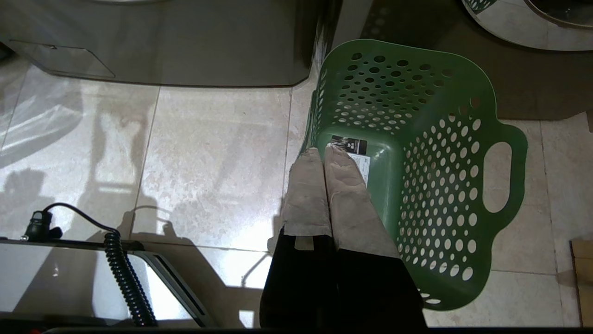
Operator: Is the distance from the camera to the surface at (461, 154) greater than the distance to the surface at (214, 270)?
Robot: No
Operator: Checking: how far is the surface at (90, 132) from my camera right now? Answer in millimetres.
Robot: 752
Operator: Give me the range from the camera to the surface at (114, 146). Answer in millimetres.
Robot: 745
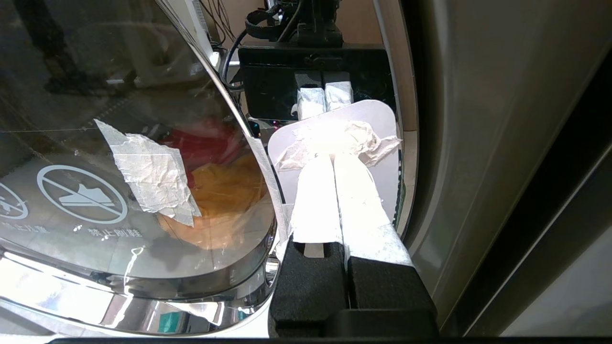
Operator: Is the distance from the camera to the surface at (462, 198) greater than the distance to the surface at (551, 96)?
Robot: Yes
Operator: Checking: how far is the surface at (500, 313) from my camera right now? Answer in millimetres.
Robot: 282
Operator: Give me the range from the camera to the surface at (387, 118). Answer in millimetres.
Robot: 138
